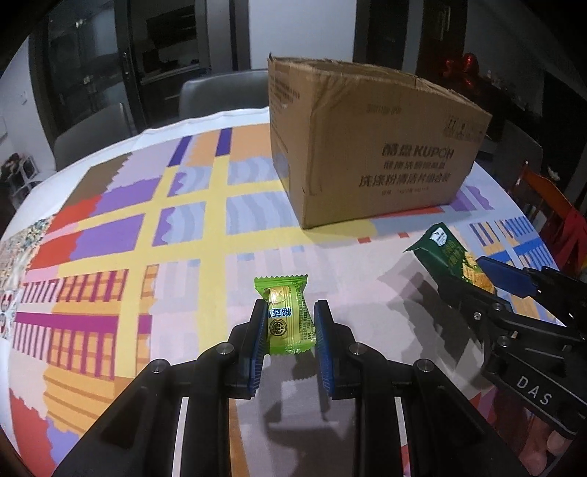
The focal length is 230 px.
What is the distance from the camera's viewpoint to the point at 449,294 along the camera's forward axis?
0.375 feet

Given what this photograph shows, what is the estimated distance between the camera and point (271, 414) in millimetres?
125

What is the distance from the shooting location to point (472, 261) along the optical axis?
5.01 inches

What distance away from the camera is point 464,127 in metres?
0.155

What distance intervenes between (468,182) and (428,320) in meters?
0.322

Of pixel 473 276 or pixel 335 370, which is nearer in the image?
pixel 335 370

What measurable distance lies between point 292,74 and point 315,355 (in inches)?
8.50

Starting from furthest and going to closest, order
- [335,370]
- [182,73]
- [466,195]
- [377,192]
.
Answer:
[182,73] → [466,195] → [377,192] → [335,370]

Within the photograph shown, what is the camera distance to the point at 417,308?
0.173 meters

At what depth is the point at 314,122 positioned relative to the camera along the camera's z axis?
0.455ft

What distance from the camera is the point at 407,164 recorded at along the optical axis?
0.187m

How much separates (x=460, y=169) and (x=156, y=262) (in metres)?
0.365

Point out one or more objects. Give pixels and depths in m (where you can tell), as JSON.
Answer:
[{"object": "patterned tablecloth", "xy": [146, 228], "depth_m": 0.234}, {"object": "small light-green snack packet", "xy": [288, 319], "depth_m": 0.112}, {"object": "open-topped cardboard box", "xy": [367, 147], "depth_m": 0.162}, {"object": "cracker packet", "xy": [446, 253], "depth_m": 0.127}, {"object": "orange chair", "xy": [543, 198]}]

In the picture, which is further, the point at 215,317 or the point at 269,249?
the point at 269,249

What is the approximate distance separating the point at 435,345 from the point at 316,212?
16.5cm

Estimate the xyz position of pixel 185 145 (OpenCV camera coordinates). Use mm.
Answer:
(-209, -207, 378)

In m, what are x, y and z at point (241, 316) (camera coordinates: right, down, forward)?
(-0.039, 0.053, 0.171)

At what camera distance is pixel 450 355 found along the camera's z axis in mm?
143
